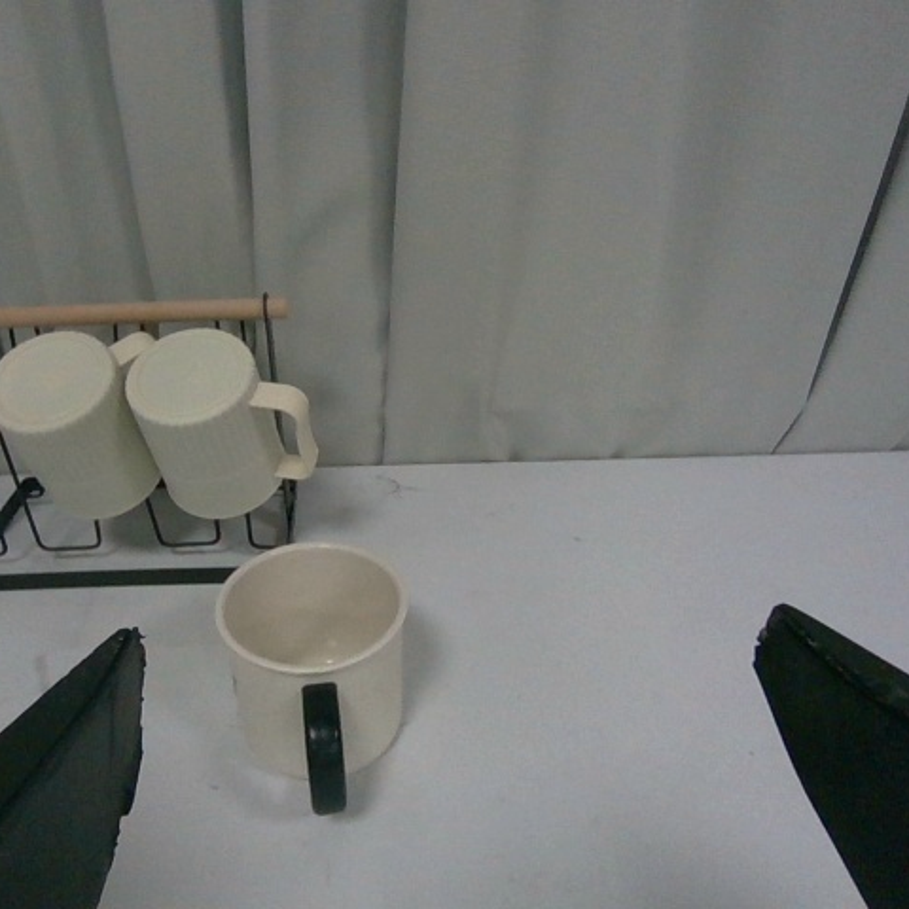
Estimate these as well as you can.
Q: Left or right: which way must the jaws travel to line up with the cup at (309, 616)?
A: To center on the cup at (309, 616), the arm must translate left.
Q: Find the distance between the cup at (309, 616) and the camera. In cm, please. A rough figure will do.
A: From where the picture was taken, the cup at (309, 616) is about 43 centimeters away.
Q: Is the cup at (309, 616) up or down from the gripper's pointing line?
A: For pointing at the cup at (309, 616), the required vertical shift in the gripper's frame is down.
